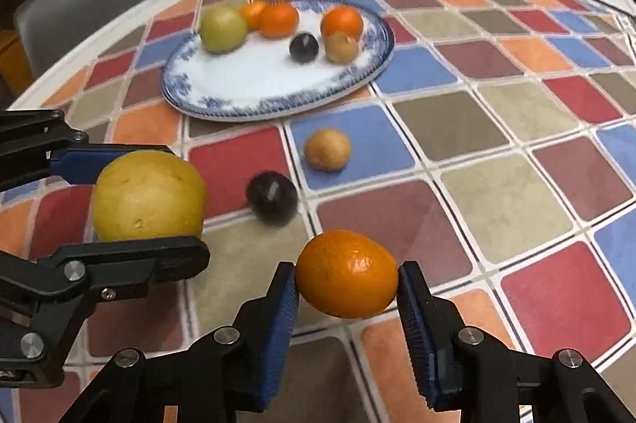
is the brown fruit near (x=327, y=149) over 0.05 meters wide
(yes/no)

no

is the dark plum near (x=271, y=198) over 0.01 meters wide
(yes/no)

yes

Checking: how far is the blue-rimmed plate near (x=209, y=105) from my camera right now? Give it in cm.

24.1 centimeters

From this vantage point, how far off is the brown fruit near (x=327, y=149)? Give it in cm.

19.4 centimeters

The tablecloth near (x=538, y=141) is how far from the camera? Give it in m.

0.223 meters

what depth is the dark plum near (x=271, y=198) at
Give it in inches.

6.8 inches

